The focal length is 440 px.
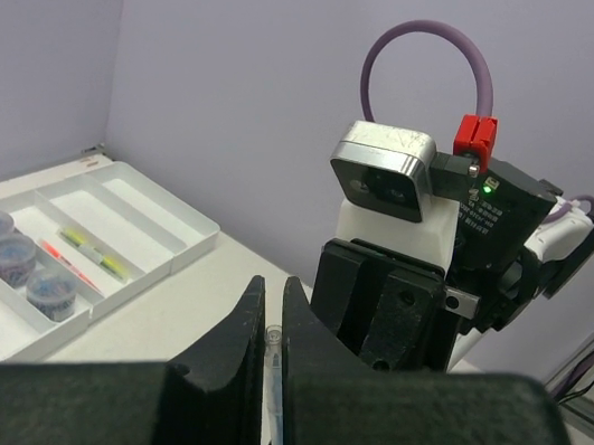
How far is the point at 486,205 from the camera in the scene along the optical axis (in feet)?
0.794

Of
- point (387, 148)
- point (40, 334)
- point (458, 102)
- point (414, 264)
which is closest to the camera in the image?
point (387, 148)

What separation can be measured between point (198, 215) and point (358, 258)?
0.676 metres

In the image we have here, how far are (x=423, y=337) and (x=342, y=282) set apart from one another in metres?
0.043

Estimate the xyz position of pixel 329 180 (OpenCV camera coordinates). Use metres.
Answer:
(0.059, -0.076, 0.798)

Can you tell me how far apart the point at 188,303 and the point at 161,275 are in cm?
6.5

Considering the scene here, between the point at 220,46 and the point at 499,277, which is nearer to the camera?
the point at 499,277

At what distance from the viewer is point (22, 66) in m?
0.738

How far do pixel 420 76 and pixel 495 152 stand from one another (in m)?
0.163

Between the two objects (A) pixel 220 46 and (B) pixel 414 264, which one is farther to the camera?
(A) pixel 220 46

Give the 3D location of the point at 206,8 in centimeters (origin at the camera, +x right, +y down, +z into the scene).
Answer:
(-16.2, -38.2, 78.5)

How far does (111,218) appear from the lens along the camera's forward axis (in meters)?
0.794

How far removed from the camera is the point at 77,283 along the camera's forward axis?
595 mm

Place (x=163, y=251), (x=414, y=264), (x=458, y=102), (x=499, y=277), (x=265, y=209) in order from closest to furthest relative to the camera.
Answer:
(x=414, y=264)
(x=499, y=277)
(x=458, y=102)
(x=163, y=251)
(x=265, y=209)

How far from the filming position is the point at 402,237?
8.24 inches

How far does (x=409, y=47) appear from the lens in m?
0.665

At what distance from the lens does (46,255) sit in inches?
25.22

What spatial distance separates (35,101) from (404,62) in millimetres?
652

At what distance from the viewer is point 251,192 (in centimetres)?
88.1

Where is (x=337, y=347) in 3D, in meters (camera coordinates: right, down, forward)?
(0.008, 0.025, 0.085)

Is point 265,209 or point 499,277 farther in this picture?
point 265,209

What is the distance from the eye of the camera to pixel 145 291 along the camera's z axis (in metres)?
0.685

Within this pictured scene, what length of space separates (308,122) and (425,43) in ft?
0.756
